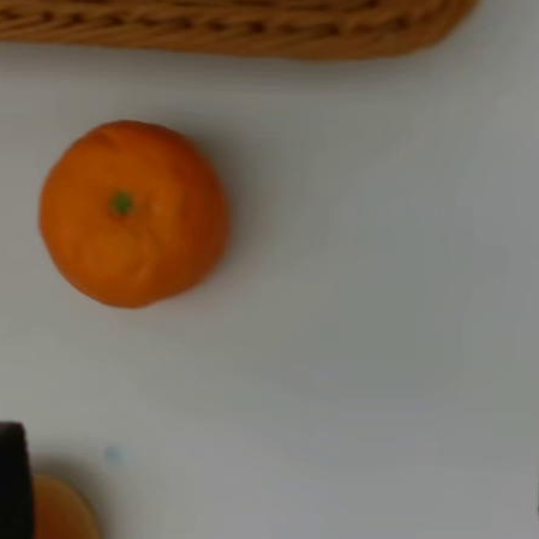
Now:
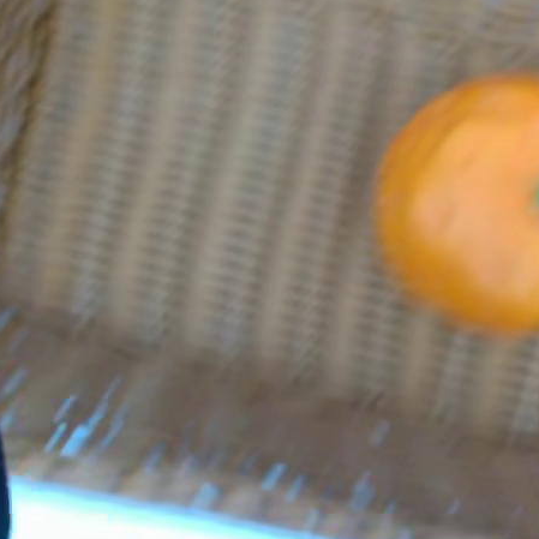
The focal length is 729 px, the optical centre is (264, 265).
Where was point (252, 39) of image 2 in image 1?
out of view
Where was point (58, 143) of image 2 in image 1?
out of view
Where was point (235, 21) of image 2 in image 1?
out of view
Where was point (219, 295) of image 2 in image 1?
out of view
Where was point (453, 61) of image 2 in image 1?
out of view
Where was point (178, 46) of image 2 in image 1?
out of view
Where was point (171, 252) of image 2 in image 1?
out of view
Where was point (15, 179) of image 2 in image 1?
out of view
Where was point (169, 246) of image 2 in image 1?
out of view
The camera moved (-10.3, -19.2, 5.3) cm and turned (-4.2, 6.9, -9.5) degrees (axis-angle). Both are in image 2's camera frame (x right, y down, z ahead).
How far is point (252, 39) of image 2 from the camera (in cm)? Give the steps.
In image 1: out of view, so can't triangulate
Depth ~ 26.3 cm
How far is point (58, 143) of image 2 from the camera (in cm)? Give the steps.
In image 1: out of view, so can't triangulate
Depth ~ 25.9 cm
